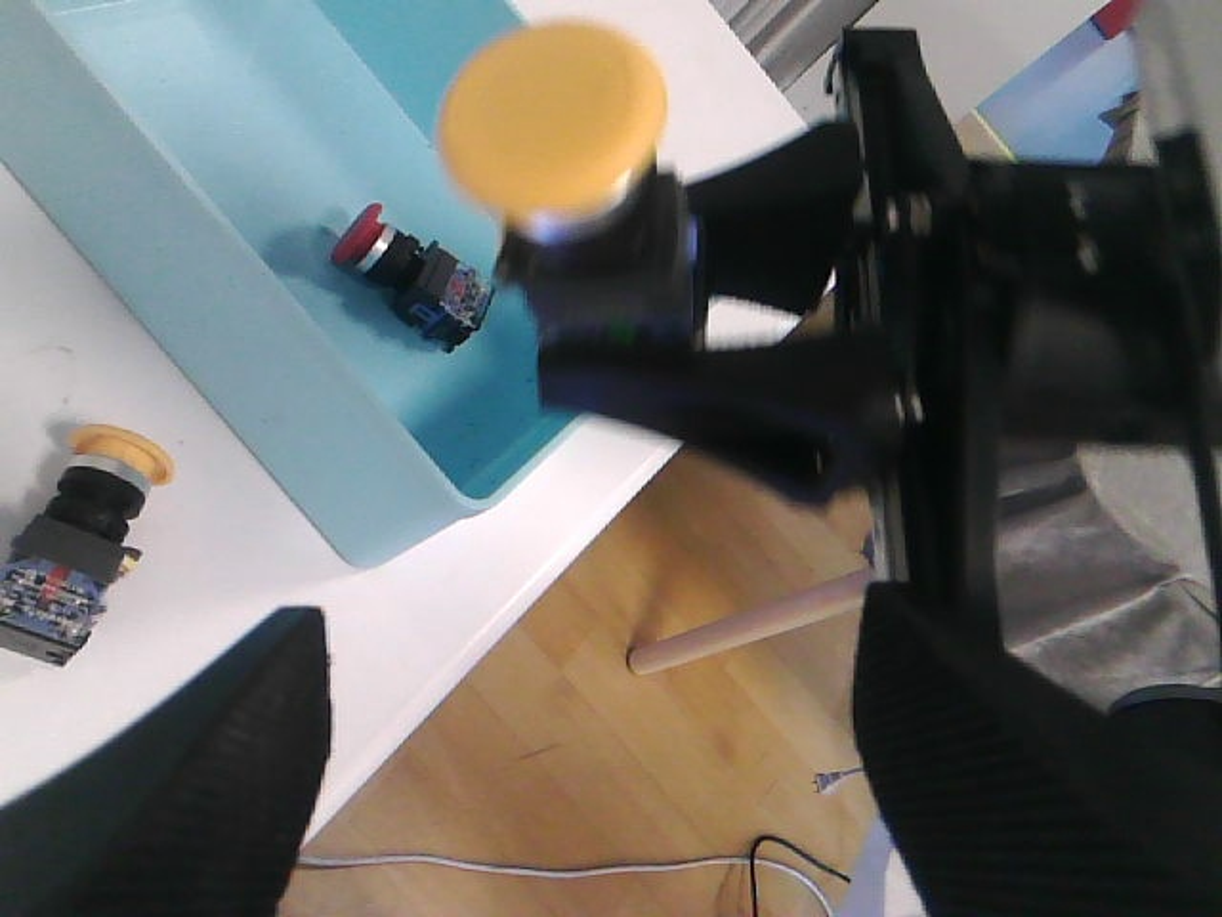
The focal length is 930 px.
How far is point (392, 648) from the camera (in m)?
0.402
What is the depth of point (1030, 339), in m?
0.172
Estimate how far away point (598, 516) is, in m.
0.508
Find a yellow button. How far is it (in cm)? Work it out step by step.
Position in the image: (554, 115)
Endpoints: (475, 197), (631, 41)
Apparent size = √((631 - 475)² + (197 - 41)²) = 221 px
Actual size ≈ 3.6 cm
Depth = focal length · actual size / apparent size = 930 · 3.6 / 221 = 15.1 cm
